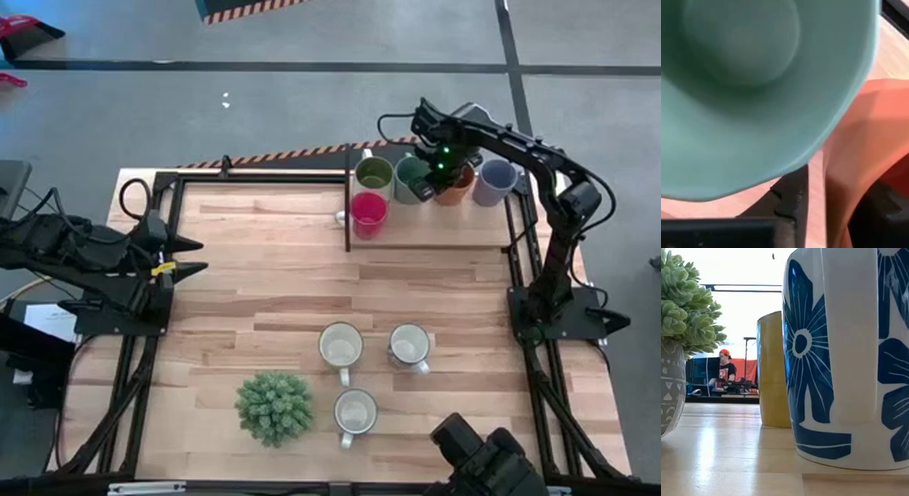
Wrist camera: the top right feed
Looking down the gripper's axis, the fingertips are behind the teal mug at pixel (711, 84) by 3.1 cm.
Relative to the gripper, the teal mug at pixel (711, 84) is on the left.
